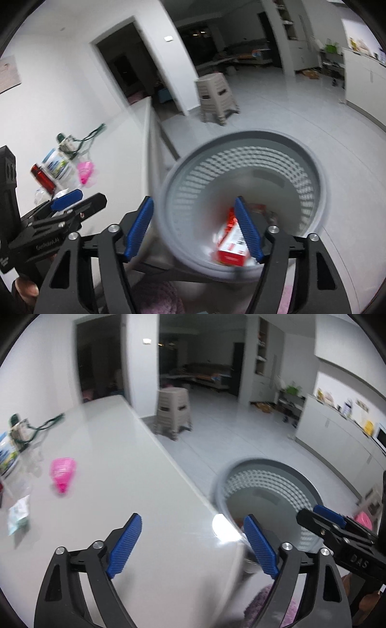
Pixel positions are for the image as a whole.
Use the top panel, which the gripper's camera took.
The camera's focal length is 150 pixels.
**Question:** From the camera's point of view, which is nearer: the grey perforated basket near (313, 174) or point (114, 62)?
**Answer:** Should be the grey perforated basket near (313, 174).

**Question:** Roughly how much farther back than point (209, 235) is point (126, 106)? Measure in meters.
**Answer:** by 1.79 m

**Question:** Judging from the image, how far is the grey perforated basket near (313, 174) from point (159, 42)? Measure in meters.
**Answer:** About 2.37 m, straight-line.

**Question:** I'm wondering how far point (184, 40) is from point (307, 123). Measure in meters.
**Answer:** The distance is about 6.32 m.

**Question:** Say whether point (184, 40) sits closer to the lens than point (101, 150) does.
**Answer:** no

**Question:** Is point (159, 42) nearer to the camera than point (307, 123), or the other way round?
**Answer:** Point (307, 123), by the look of it.

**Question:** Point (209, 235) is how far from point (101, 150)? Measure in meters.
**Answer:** About 0.50 m, straight-line.

